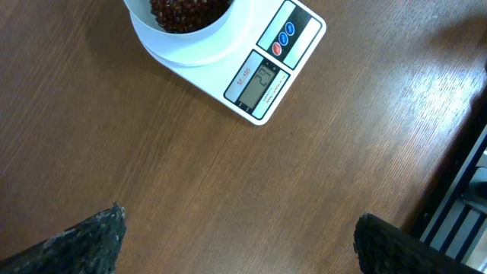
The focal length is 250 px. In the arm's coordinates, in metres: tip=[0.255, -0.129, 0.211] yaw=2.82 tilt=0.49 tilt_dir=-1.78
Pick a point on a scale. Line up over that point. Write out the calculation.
Scale: pixel (242, 63)
Going straight down, the gripper lands at: (253, 168)
Error right in the picture ≈ -0.014 m
Error up in the picture ≈ 0.127 m
Picture right, in the arm's axes = (cos(yaw), sin(yaw)) = (cos(2.82), sin(2.82)) = (-0.949, 0.316)
Picture up, in the arm's axes = (-sin(yaw), cos(yaw)) = (-0.316, -0.949)
Move = error right × picture right + error up × picture up = -0.014 × (-0.949, 0.316) + 0.127 × (-0.316, -0.949) = (-0.027, -0.125) m
Goal = tip + move = (0.255, -0.129) + (-0.027, -0.125) = (0.228, -0.254) m
Length of the move = √((-0.027)² + (-0.125)²) = 0.128 m
Lined up already (within 0.02 m)? 0.128 ≥ 0.02, so no
